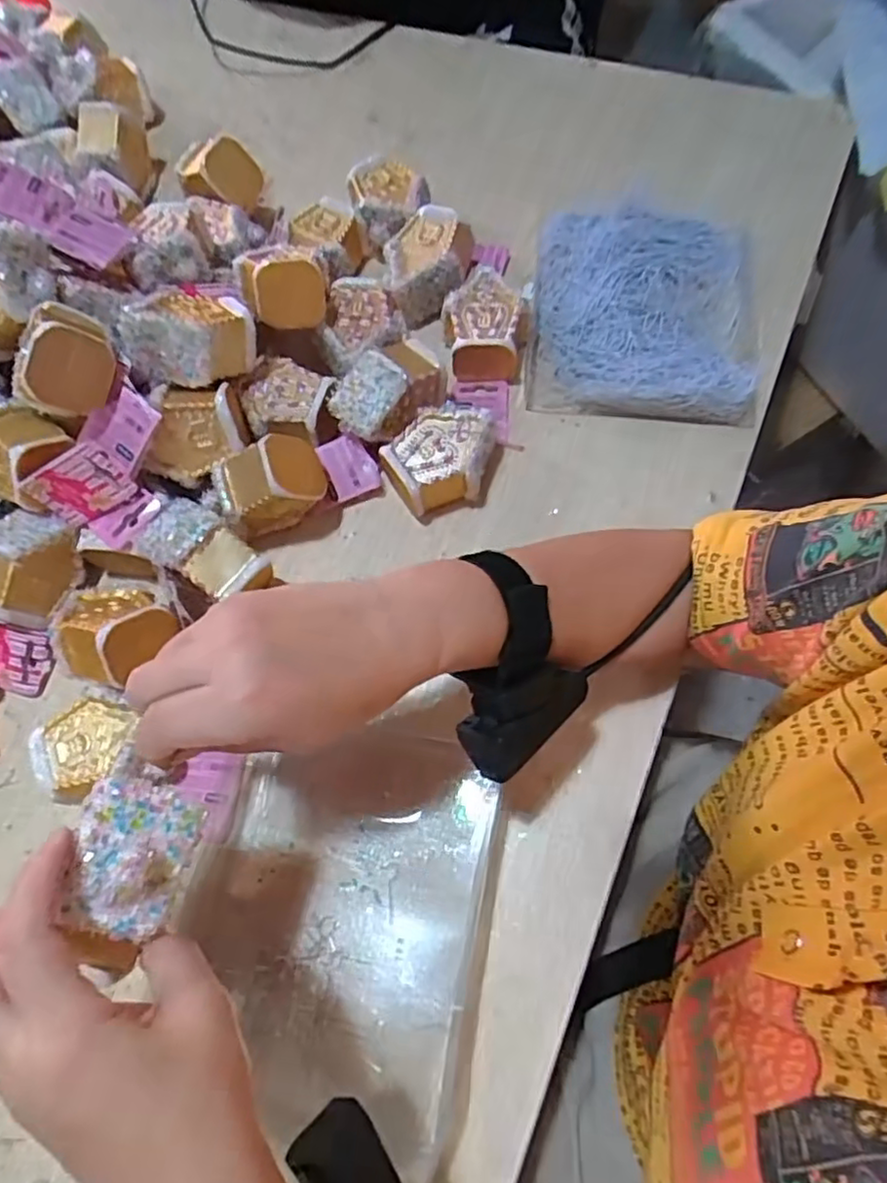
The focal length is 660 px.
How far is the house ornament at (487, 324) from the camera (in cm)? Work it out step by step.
Edges: (482, 266), (482, 383)
True size ≈ 9.4 cm
Apparent size = 383 − 266 = 117 px
Depth = focal length × true size / apparent size = 660 × 9.4 / 117 = 53.0 cm
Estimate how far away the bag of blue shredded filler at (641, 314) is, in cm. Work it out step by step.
Edges: (532, 314), (754, 314)
True size ≈ 18.5 cm
Apparent size = 754 − 532 = 222 px
Depth = focal length × true size / apparent size = 660 × 18.5 / 222 = 55.0 cm
